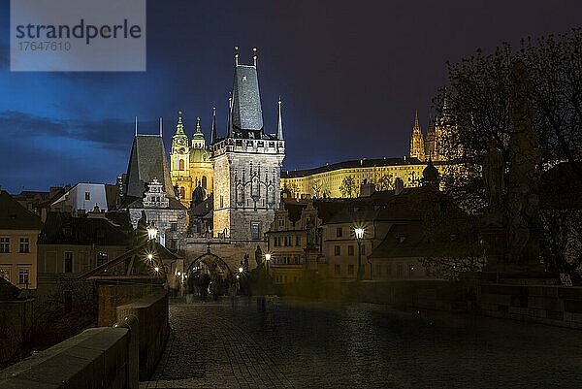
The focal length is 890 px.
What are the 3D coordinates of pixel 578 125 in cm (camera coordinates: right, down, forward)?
(1012, -242, 3131)

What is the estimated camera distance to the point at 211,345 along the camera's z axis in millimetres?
18641

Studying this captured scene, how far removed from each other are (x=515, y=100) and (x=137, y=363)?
18.5 meters

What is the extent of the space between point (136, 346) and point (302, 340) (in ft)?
28.5

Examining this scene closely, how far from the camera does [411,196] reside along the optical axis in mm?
38250

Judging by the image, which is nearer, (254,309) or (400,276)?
(254,309)

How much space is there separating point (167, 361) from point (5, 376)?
11029 mm

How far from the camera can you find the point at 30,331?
47.2 metres

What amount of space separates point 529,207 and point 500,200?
33.7 inches

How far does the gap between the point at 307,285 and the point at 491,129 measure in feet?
72.9

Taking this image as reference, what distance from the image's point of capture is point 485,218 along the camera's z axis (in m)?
25.8

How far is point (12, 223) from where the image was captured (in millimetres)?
69875

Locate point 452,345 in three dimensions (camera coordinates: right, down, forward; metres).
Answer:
(3.07, 2.88, 16.92)

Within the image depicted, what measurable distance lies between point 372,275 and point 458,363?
63.3m

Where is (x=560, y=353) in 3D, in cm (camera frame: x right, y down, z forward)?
(457, 270, 1512)

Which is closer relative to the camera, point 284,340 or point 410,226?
point 284,340

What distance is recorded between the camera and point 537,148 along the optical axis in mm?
26562

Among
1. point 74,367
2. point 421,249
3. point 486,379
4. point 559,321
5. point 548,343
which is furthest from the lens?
point 421,249

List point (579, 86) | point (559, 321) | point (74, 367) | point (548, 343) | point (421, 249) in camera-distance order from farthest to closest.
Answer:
1. point (421, 249)
2. point (579, 86)
3. point (559, 321)
4. point (548, 343)
5. point (74, 367)

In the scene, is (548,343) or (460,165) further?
(460,165)

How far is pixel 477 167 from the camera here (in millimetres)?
34125

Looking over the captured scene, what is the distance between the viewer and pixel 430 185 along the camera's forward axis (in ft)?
127

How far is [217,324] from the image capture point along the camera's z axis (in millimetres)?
25906
